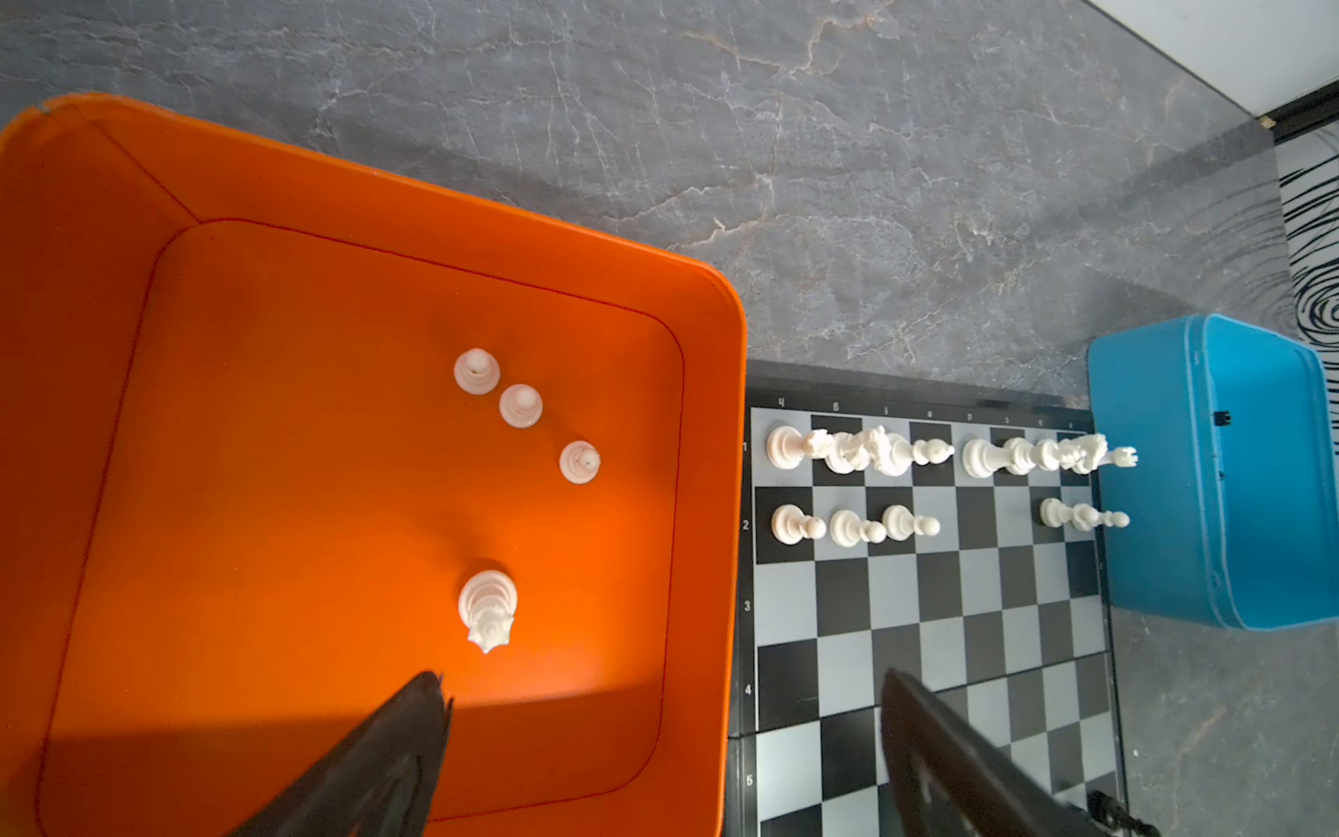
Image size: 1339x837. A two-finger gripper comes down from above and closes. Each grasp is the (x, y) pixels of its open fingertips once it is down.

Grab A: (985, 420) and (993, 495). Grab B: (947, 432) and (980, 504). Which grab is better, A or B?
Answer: A

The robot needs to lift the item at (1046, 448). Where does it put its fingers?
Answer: [[1011, 395], [1018, 518]]

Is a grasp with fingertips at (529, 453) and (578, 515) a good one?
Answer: No

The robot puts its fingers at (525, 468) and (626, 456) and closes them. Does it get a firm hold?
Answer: Yes

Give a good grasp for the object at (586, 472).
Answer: [[577, 423], [587, 501]]

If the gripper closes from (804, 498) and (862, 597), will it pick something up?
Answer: No

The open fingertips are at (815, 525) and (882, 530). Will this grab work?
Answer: Yes

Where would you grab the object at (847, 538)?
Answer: [[822, 481], [875, 583]]

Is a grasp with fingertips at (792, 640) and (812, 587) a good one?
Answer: No

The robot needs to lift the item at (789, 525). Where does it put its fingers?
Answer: [[778, 547], [802, 498]]

